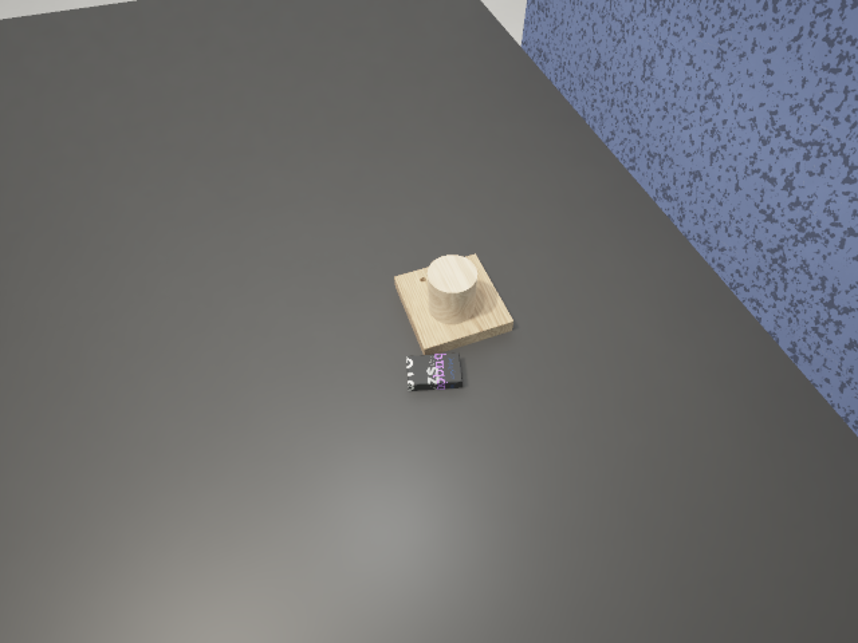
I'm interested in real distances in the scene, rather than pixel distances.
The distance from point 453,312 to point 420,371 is 64 millimeters.
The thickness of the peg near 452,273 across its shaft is 47 millimeters.
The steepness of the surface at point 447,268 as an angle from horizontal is 0 deg.
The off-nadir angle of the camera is 36 deg.
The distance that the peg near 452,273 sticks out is 50 millimeters.
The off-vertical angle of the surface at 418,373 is 90 deg.
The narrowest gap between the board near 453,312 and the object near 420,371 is 4 millimeters.
